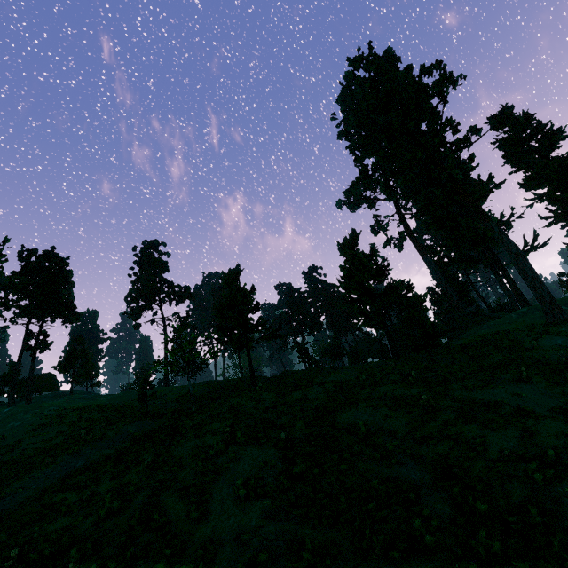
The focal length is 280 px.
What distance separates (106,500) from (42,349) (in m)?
44.2

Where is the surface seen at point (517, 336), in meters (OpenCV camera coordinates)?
(21.07, 4.76, 25.59)

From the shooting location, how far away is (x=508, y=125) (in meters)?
56.0

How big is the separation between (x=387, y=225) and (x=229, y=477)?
55267 millimetres

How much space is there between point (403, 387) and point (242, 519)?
11.6 meters

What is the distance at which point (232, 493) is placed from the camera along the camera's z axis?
975 cm

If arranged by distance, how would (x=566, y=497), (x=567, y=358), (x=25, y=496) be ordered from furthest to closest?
(x=567, y=358), (x=25, y=496), (x=566, y=497)

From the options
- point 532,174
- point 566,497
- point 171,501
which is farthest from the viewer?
point 532,174

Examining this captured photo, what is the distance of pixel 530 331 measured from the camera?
27641 mm

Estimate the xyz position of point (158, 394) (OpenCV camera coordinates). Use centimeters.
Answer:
(-1458, 1283, 3297)

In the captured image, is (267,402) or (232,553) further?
(267,402)

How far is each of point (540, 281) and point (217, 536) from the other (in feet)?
115

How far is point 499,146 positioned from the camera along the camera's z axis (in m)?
56.7

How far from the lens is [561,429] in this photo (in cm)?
1022

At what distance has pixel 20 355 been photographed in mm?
40438

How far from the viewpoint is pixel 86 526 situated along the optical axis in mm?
9812

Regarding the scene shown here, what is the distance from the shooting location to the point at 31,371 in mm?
39062

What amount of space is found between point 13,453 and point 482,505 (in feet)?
95.4

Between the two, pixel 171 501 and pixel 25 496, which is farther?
pixel 25 496

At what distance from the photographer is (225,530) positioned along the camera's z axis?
8.35 m

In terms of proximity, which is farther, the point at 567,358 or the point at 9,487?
the point at 567,358

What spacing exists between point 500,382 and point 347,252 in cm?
2072

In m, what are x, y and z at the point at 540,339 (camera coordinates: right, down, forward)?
(21.36, 4.63, 23.69)
